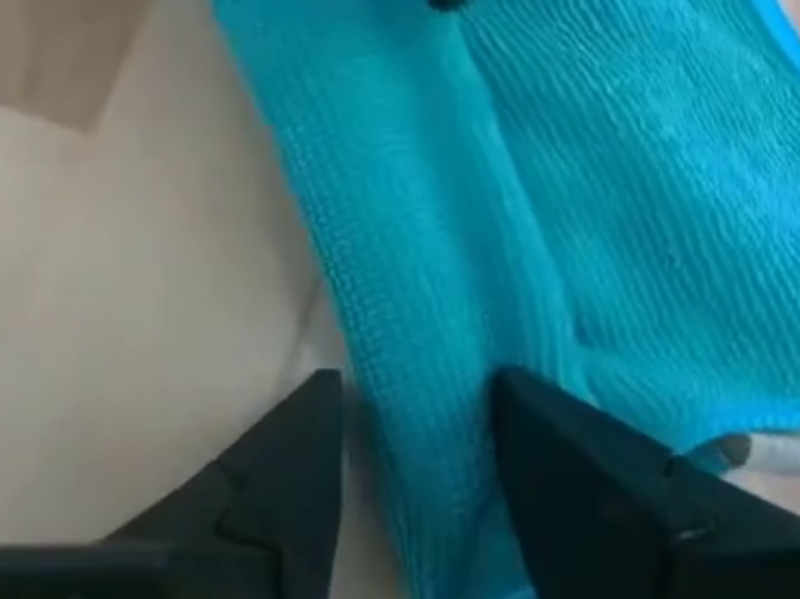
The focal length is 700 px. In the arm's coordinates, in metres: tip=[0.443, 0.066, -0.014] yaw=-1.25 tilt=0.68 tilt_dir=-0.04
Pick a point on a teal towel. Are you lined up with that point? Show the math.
Teal towel: pixel (611, 207)
Spot straight below the gripper: (419, 393)
Error right in the image ≈ 0.033 m
Error up in the image ≈ 0.031 m
Image right, in the arm's axes = (cos(yaw), sin(yaw)) = (cos(-1.25), sin(-1.25)) = (0.315, -0.949)
Image up, in the arm's axes = (-sin(yaw), cos(yaw)) = (0.949, 0.315)
Move = error right × image right + error up × image up = 0.033 × (0.315, -0.949) + 0.031 × (0.949, 0.315) = (0.040, -0.022) m
New position = tip + move = (0.443, 0.066) + (0.040, -0.022) = (0.483, 0.044) m
Length of the move = √(0.040² + (-0.022)²) = 0.046 m
Lined up (within 0.02 m)? 0.046 ≥ 0.02, so no
